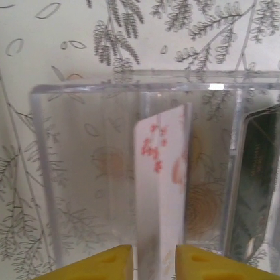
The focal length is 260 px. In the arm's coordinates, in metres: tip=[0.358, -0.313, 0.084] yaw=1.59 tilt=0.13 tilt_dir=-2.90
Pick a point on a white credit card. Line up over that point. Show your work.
White credit card: at (161, 168)
Going straight down, the gripper lands at: (155, 246)
Error right in the image ≈ 0.003 m
Error up in the image ≈ 0.029 m
Image right, in the arm's axes = (cos(yaw), sin(yaw)) = (cos(1.59), sin(1.59)) = (-0.019, 1.000)
Image up, in the arm's axes = (-sin(yaw), cos(yaw)) = (-1.000, -0.019)
Move = error right × image right + error up × image up = 0.003 × (-0.019, 1.000) + 0.029 × (-1.000, -0.019) = (-0.029, 0.002) m
Target = tip + move = (0.358, -0.313) + (-0.029, 0.002) = (0.329, -0.311) m
Length of the move = √((-0.029)² + 0.002²) = 0.029 m
Lined up before moving (within 0.02 m)? 0.029 ≥ 0.02, so no
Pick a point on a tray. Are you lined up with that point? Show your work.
Tray: at (77, 174)
Going straight down, the gripper lands at: (155, 246)
Error right in the image ≈ -0.046 m
Error up in the image ≈ 0.006 m
Image right, in the arm's axes = (cos(yaw), sin(yaw)) = (cos(1.59), sin(1.59)) = (-0.019, 1.000)
Image up, in the arm's axes = (-sin(yaw), cos(yaw)) = (-1.000, -0.019)
Move = error right × image right + error up × image up = -0.046 × (-0.019, 1.000) + 0.006 × (-1.000, -0.019) = (-0.005, -0.046) m
Target = tip + move = (0.358, -0.313) + (-0.005, -0.046) = (0.353, -0.359) m
Length of the move = √((-0.005)² + (-0.046)²) = 0.046 m
Lined up (within 0.02 m)? 0.046 ≥ 0.02, so no
